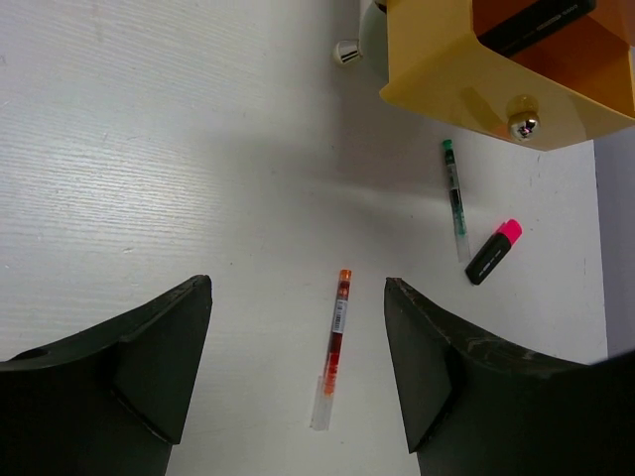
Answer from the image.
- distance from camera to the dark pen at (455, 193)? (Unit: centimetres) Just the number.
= 44.8
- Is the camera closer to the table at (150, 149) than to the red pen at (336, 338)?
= Yes.
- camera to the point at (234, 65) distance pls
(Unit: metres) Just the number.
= 0.333
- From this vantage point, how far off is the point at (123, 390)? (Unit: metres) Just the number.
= 0.082
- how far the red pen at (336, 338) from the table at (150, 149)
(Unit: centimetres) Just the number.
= 22.1
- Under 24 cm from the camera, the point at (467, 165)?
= No.
